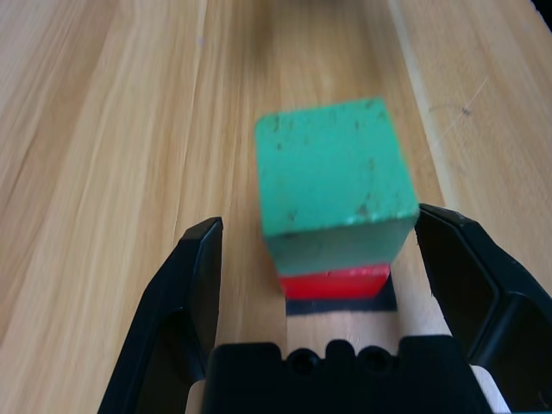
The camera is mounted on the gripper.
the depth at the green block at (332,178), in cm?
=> roughly 9.0 centimetres
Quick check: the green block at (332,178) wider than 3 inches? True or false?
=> false
